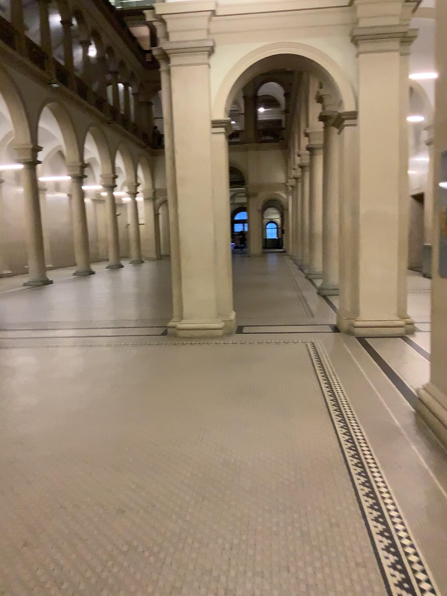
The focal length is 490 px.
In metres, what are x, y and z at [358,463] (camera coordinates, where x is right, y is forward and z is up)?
(0.90, 3.27, -1.14)

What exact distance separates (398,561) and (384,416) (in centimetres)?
184

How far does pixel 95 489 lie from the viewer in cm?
304

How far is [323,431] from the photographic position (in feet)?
12.5

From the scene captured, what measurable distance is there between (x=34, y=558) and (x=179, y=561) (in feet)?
2.29

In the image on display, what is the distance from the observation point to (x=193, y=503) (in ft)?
9.34

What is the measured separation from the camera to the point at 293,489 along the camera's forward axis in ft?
9.76

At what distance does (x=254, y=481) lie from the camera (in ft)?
10.1

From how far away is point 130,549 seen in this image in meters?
2.45

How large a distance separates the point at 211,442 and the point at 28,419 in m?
1.68

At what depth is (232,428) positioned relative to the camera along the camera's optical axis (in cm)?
390

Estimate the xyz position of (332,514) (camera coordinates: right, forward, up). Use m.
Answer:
(0.60, 2.70, -1.22)

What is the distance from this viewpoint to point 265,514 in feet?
8.92

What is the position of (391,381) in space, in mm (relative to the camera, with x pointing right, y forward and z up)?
(1647, 4832, -883)

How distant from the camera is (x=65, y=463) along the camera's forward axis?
3.39 metres
